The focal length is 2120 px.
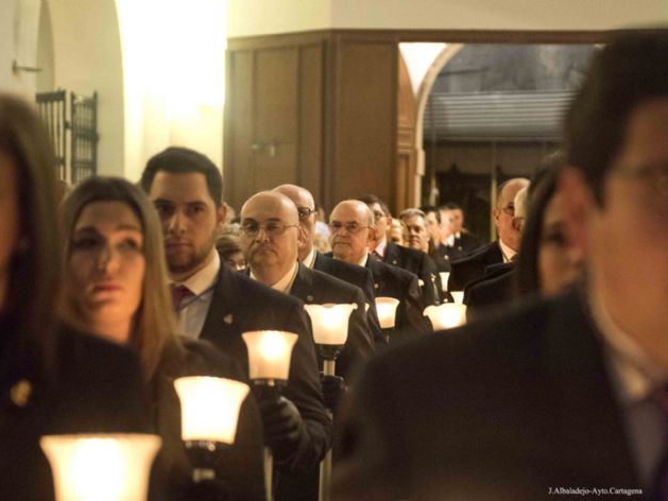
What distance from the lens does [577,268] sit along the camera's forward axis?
2.74 m

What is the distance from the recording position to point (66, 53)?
2232cm

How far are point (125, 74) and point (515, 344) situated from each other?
2028cm

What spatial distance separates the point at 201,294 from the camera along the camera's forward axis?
6.80 m

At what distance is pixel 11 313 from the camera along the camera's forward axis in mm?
3311

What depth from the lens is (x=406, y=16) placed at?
23.9 m

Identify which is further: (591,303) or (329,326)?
(329,326)

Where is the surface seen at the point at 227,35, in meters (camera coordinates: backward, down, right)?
(-24.57, -2.50, -1.23)

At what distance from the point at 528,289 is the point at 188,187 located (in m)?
2.66

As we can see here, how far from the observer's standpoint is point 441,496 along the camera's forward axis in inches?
101

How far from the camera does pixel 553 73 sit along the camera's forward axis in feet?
134

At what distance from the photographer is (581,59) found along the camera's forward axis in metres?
40.4

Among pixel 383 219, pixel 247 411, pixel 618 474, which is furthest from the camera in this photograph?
pixel 383 219

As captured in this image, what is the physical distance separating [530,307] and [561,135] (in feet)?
0.75

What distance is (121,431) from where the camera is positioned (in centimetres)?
346

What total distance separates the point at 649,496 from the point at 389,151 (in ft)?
73.0

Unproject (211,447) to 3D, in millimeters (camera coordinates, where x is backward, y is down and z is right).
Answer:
(-4792, 446, -277)

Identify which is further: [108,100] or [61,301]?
[108,100]

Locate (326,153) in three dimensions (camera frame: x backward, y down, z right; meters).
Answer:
(-24.33, -1.12, -0.09)

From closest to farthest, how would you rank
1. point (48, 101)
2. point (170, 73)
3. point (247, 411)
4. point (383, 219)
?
1. point (247, 411)
2. point (383, 219)
3. point (48, 101)
4. point (170, 73)

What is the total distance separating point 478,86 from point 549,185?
120ft

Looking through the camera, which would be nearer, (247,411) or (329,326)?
(247,411)

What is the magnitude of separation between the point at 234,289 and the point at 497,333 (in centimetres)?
420
